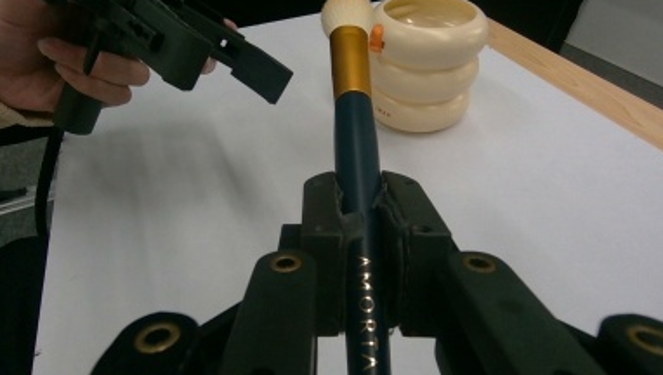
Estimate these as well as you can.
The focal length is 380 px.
(1) What is the distance between the camera and the surface at (400, 87), in cm? Just the number.
Solution: 32.7
(2) Can you tell how far the surface at (113, 325) is from the camera, in cm? Just the number.
Solution: 23.2
(3) Which is the closer of the two, the surface at (212, 337) or the surface at (186, 111)?
Solution: surface at (212, 337)
(4) Which is the far one, the surface at (190, 14) or the surface at (262, 44)?
Solution: surface at (262, 44)
(5) Now find how far the surface at (113, 325) is from the surface at (400, 87). (Unit: cm) Just the number.
Solution: 27.7
